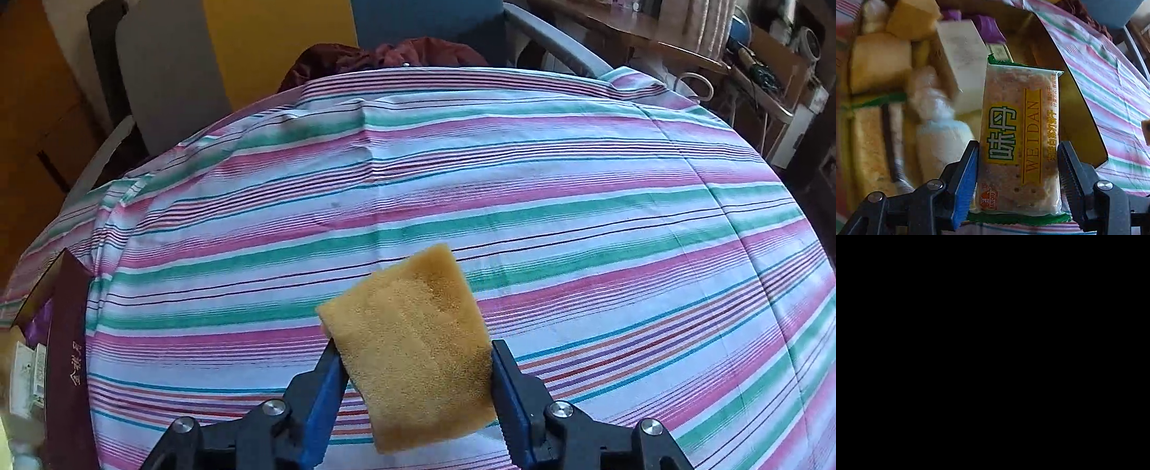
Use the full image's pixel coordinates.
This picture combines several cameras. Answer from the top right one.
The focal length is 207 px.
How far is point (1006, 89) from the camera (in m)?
0.119
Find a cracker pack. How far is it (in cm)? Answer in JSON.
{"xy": [1020, 141], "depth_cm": 10.9}
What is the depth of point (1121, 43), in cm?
143.3
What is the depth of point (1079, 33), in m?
0.500
